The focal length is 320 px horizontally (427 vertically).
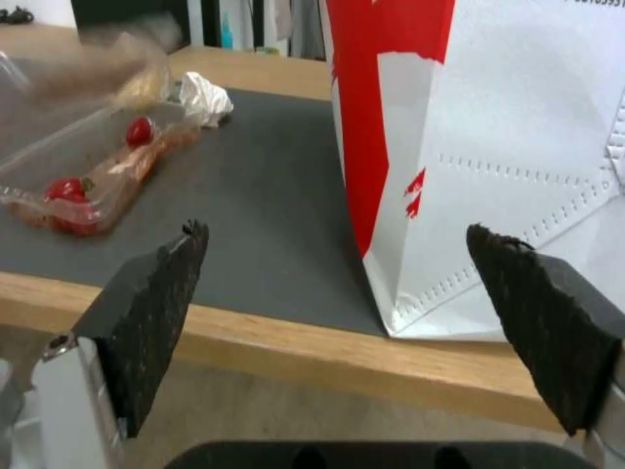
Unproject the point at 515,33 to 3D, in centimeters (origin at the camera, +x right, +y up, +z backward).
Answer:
(9.8, 7.3, -15.3)

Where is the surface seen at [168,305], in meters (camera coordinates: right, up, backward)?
(-0.043, -0.016, -0.095)

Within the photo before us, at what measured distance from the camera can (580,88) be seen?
15.8 centimetres

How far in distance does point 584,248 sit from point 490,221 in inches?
2.31

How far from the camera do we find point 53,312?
8.68 inches

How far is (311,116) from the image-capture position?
491 millimetres

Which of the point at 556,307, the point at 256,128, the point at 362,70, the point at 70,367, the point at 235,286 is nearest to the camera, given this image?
the point at 70,367

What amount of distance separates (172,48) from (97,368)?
2.524 feet

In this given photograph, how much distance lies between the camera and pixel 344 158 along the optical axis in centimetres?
24.7

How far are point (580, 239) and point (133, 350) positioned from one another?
0.233 meters

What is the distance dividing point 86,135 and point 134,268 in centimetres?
38.7

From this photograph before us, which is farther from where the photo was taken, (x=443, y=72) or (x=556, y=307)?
(x=443, y=72)

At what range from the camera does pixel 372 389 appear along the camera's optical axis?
209 millimetres

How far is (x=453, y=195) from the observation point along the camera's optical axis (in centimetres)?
18.7

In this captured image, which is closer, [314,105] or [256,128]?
[256,128]

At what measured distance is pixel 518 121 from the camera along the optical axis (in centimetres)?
16.7

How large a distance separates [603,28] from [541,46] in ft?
0.084

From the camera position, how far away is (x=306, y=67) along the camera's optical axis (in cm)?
71.6

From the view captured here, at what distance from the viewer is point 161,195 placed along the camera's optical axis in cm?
31.3

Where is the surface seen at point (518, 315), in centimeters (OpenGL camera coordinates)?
(6.4, -1.9, -9.9)

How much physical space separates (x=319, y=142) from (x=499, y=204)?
270 mm

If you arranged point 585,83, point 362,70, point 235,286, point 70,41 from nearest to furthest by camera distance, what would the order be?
point 585,83 < point 362,70 < point 235,286 < point 70,41

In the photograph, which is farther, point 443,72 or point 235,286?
point 235,286
